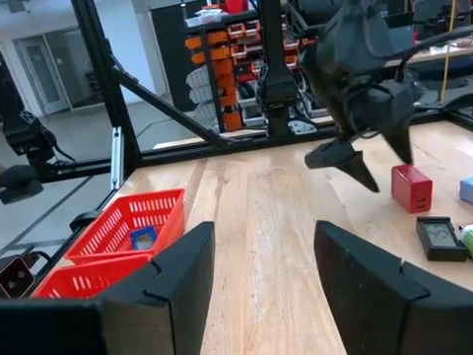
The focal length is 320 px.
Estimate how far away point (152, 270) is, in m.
0.07
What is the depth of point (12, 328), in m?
0.04
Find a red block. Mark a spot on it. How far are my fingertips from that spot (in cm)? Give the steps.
Where the fingertips would meet: pixel (264, 233), depth: about 10.9 cm
Red block: pixel (412, 185), depth: about 39.8 cm
Forward = object depth - fingertip depth = 39.8 - 10.9 = 28.9 cm
Right of the fingertips: about 21.4 cm
Down from the fingertips: about -1.0 cm
Straight-line distance = sqrt(forward^2 + right^2 + down^2) = sqrt(28.9^2 + 21.4^2 + (-1.0)^2) = 36.0 cm
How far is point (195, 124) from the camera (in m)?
0.73
